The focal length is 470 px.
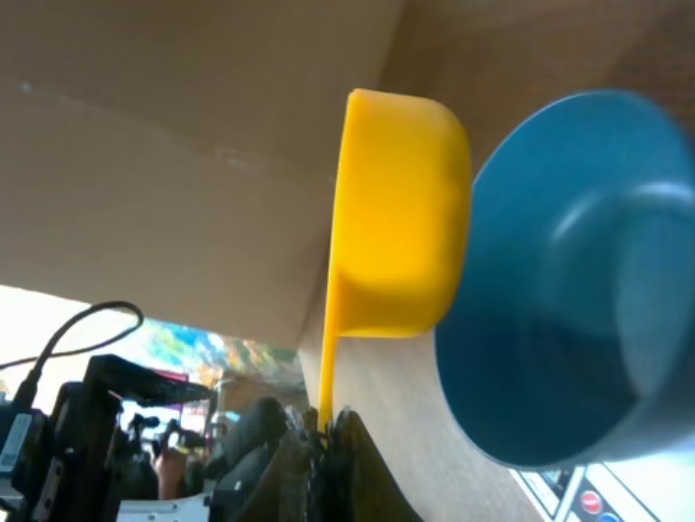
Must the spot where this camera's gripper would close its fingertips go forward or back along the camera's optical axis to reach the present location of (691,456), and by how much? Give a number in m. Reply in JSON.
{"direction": "forward", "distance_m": 0.105}

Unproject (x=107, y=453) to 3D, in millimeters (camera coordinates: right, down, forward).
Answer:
(-174, 139, 333)

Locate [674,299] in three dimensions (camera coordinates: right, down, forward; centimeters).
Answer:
(14.7, 1.7, 21.5)

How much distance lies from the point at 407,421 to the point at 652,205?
35.0 cm

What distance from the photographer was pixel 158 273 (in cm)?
98.8

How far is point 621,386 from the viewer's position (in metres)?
0.23

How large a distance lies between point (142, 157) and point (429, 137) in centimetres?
91.3

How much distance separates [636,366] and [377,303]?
18.1 centimetres

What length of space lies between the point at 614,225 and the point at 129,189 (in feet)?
2.92

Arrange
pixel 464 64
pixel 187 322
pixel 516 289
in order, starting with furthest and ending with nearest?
pixel 187 322 → pixel 464 64 → pixel 516 289

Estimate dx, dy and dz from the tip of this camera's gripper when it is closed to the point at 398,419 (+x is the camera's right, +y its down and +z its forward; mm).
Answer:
(60, 142, 431)

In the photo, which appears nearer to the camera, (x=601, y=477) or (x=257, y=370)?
(x=601, y=477)

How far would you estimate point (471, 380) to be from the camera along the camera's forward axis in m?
0.27

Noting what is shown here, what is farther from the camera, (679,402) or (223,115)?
(223,115)

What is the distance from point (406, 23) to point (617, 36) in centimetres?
58.4

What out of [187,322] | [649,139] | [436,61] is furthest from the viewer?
[187,322]

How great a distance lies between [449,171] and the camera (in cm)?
10.9

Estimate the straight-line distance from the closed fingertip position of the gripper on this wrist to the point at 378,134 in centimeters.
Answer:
6.7

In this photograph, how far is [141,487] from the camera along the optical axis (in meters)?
0.34

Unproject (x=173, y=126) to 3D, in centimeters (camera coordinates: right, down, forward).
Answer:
(-33.7, -25.9, 89.6)

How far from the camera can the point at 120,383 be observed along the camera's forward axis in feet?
1.11

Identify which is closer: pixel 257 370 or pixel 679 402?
pixel 679 402

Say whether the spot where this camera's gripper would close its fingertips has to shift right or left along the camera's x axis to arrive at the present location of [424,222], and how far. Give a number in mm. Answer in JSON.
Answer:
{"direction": "right", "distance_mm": 20}

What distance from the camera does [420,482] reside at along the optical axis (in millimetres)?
454

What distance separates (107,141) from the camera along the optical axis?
88.3 centimetres

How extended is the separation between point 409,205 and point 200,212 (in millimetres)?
916

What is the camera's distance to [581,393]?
0.25 metres
